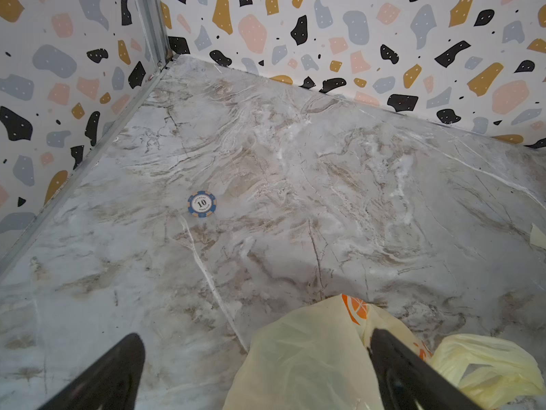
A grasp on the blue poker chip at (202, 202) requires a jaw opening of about 4 cm.
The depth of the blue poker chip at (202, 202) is 32 cm.
